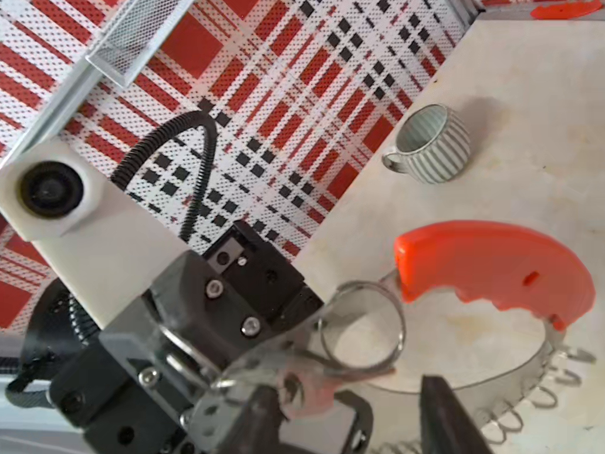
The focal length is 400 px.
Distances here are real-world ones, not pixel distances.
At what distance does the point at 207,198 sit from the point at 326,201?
0.231 m

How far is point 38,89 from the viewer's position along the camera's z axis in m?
0.584

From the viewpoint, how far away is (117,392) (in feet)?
0.565

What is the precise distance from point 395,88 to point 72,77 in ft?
1.770

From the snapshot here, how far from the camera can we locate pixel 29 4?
0.541m

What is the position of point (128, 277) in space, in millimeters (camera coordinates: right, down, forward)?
(-75, 20, 188)

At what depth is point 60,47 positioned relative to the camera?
0.571 m

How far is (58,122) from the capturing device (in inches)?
22.79

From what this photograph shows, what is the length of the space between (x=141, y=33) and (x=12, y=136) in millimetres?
227

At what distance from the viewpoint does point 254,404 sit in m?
0.088

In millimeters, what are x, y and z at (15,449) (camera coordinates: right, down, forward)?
(-239, 173, 387)

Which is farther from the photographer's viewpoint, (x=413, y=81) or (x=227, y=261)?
(x=413, y=81)

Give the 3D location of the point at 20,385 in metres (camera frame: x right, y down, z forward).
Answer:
(-0.183, 0.096, 0.296)

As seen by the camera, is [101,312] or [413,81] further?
[413,81]

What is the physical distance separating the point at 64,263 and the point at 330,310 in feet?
0.405

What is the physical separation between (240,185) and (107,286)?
1.822 ft

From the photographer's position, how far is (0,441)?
0.382m

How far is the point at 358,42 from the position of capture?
27.31 inches

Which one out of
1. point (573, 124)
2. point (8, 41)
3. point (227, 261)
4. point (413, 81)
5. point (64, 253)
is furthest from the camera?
point (413, 81)

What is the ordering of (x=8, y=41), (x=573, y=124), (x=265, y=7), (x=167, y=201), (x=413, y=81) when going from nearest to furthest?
1. (x=573, y=124)
2. (x=8, y=41)
3. (x=265, y=7)
4. (x=167, y=201)
5. (x=413, y=81)

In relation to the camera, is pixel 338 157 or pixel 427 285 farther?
pixel 338 157

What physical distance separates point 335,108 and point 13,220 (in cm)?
62.8

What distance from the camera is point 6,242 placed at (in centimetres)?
65.2
